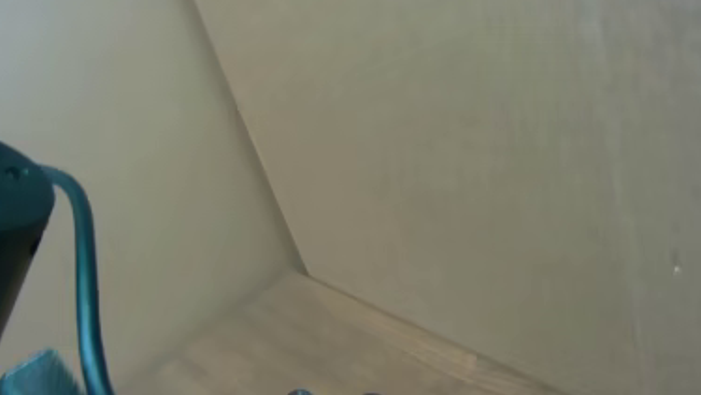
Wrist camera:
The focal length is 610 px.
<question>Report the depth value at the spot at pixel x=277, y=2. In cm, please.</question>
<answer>The spot at pixel x=277, y=2 sits about 76.6 cm away.</answer>
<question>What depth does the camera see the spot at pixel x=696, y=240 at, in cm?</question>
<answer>Estimated at 46.7 cm.</answer>
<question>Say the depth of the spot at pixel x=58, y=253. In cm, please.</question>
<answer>The camera is 96.9 cm from the spot at pixel x=58, y=253.</answer>
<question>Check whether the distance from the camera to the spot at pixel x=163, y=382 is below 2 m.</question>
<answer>yes</answer>
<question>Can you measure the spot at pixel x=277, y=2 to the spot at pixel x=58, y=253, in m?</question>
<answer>My estimate is 0.542 m.</answer>
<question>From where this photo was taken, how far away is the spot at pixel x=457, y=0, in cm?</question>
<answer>53.3 cm from the camera.</answer>
